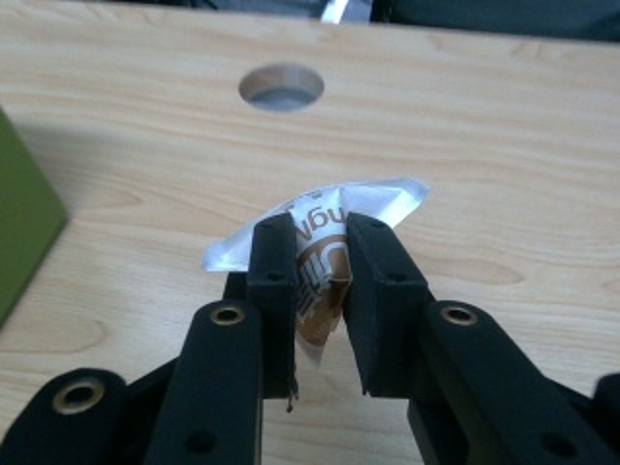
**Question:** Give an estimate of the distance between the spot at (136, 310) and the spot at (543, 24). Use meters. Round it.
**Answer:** 0.58 m.

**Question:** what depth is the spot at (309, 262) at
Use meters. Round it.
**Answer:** 0.10 m.

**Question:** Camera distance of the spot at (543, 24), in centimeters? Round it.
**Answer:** 53 cm.

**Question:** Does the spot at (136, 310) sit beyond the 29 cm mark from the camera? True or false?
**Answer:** False.

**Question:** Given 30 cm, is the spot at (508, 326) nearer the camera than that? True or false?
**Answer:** True.

